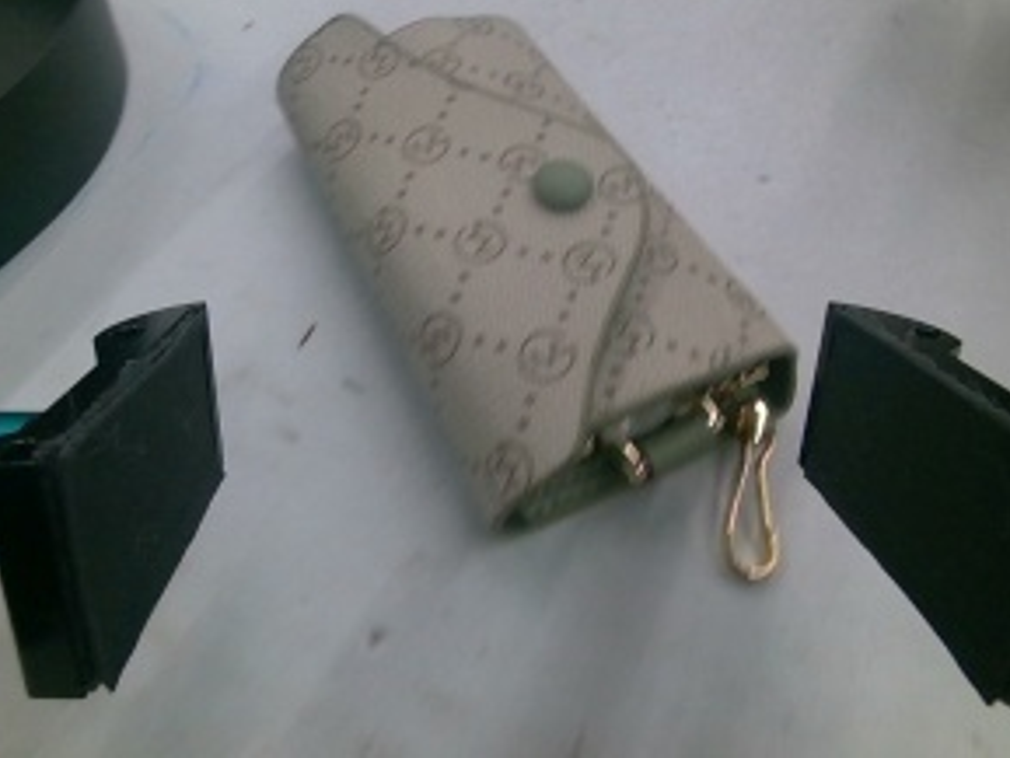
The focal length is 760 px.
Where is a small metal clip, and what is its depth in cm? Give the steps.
Position in the image: (756, 417)
Endpoints: (751, 403), (751, 581)
Size in pixels = 581 − 403 = 178 px
Physical size ≈ 3.0 cm
Distance from the camera = focal length × physical size / size in pixels = 760 × 3.0 / 178 = 12.8 cm
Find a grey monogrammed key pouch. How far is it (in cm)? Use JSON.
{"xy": [588, 337], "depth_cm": 11.5}
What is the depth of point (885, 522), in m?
0.086
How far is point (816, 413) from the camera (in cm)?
10.0
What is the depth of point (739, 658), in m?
0.119
